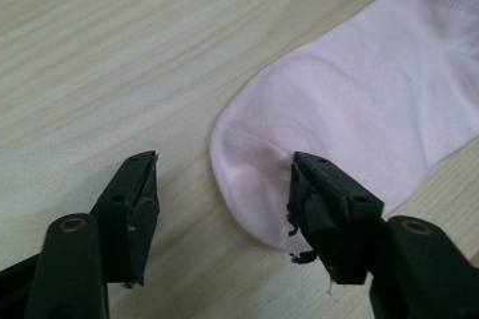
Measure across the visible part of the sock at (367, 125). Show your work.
True size ≈ 8.4 cm
Opposite edges: (316, 39), (409, 194)
Apparent size = √((409 - 316)² + (194 - 39)²) = 181 px
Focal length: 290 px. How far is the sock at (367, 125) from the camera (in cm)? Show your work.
Depth = focal length · true size / apparent size = 290 · 8.4 / 181 = 13.5 cm
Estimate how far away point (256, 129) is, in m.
0.10
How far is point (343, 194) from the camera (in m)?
0.07
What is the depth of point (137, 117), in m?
0.12
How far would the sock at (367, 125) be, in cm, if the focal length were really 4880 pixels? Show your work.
Depth = focal length · true size / apparent size = 4880 · 8.4 / 181 = 226.5 cm
